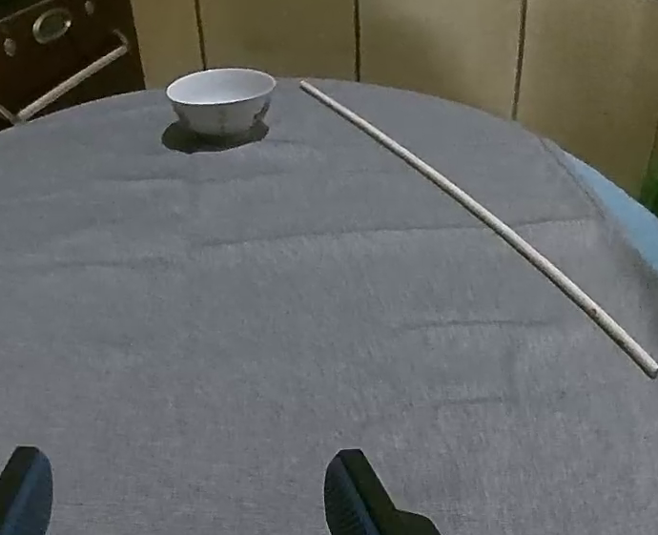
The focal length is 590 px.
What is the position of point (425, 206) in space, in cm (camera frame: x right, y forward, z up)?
(8.8, 52.1, 5.4)

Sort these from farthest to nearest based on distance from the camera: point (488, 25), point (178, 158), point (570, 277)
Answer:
point (488, 25)
point (178, 158)
point (570, 277)

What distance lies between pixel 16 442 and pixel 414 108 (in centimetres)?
58.8

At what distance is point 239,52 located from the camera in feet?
4.99

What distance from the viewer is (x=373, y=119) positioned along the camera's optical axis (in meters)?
0.67

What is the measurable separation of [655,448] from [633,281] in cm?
16.5

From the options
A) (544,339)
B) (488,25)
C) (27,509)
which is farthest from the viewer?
(488,25)

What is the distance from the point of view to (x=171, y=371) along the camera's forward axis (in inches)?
13.95

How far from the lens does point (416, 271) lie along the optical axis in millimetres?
445

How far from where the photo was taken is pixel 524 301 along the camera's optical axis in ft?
1.38

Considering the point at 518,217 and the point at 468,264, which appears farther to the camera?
the point at 518,217

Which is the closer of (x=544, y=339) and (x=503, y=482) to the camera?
(x=503, y=482)

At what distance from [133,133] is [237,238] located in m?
0.27

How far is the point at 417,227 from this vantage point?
49.4 centimetres

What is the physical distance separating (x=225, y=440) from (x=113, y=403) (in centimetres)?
7.5

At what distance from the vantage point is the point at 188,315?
39.8 cm

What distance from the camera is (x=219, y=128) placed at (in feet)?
1.94

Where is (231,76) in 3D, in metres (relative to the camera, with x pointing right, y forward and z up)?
(-0.105, 0.648, 0.221)

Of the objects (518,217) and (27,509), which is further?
(518,217)

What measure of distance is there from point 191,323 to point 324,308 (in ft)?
0.30

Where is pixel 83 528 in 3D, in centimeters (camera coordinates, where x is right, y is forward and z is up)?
(-12.1, 26.1, -13.6)

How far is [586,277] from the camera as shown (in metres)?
0.45

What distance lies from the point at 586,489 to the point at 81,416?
0.30 meters
